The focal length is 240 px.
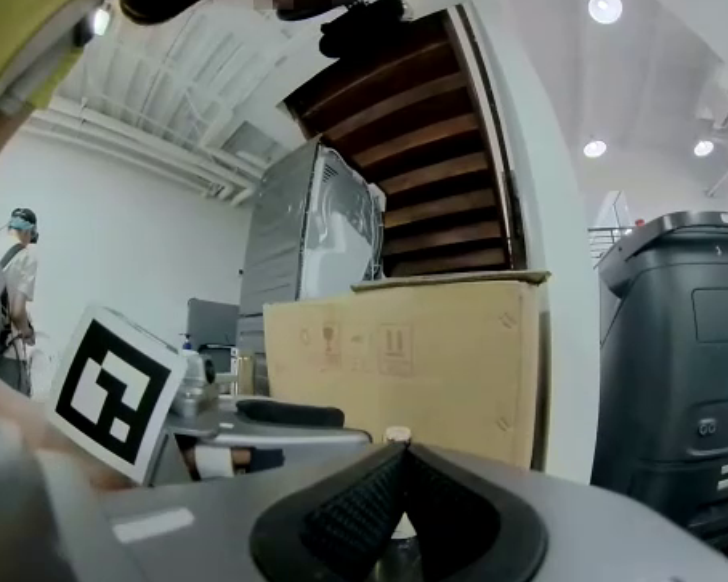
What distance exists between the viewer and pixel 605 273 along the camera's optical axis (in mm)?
492

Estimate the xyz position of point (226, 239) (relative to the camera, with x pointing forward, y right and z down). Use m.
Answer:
(2.604, -1.514, -0.585)

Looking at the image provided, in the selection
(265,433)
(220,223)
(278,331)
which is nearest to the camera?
(265,433)

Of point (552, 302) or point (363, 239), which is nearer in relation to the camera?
point (552, 302)

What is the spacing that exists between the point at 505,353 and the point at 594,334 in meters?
0.277

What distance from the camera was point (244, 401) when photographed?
0.584 ft

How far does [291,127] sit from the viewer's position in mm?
1734

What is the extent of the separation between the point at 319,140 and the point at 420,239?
127.2 cm

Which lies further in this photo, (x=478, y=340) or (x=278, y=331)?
(x=278, y=331)

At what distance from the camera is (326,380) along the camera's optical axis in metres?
0.379

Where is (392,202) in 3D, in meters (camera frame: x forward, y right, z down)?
(1.991, 0.218, -0.737)

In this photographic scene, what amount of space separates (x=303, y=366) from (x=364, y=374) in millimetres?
138

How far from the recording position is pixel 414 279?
297 mm

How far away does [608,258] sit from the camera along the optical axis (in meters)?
0.489

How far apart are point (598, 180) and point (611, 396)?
597.5 centimetres

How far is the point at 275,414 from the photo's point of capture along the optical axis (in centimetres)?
18.6

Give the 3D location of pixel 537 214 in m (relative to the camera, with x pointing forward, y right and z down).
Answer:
(0.449, 0.374, -0.184)

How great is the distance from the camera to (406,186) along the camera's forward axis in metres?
1.776

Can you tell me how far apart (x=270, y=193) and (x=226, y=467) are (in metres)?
1.327

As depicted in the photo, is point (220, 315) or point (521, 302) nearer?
point (521, 302)

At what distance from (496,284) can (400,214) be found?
1.900 metres

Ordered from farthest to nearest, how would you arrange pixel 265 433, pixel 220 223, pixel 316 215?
pixel 220 223 > pixel 316 215 > pixel 265 433

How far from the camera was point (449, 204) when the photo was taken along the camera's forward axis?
1760 mm
